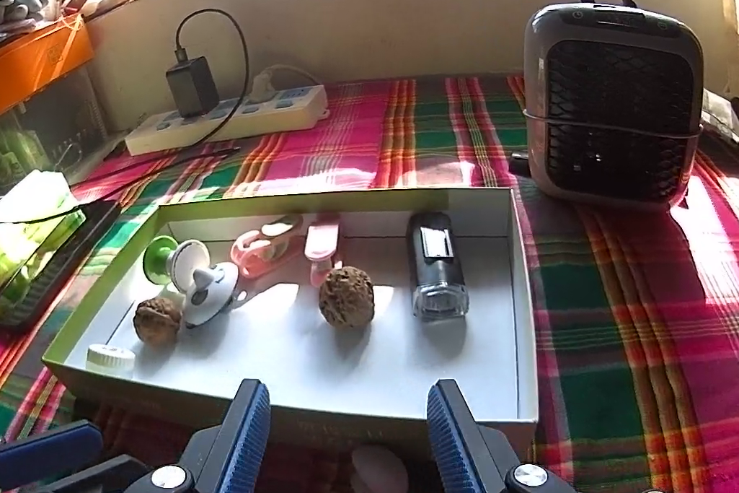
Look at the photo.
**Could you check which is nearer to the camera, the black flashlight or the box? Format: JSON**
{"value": "box"}

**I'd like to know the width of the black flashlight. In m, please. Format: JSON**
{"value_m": 0.025}

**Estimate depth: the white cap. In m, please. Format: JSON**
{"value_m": 0.199}

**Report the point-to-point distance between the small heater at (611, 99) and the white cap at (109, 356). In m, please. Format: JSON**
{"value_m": 0.308}

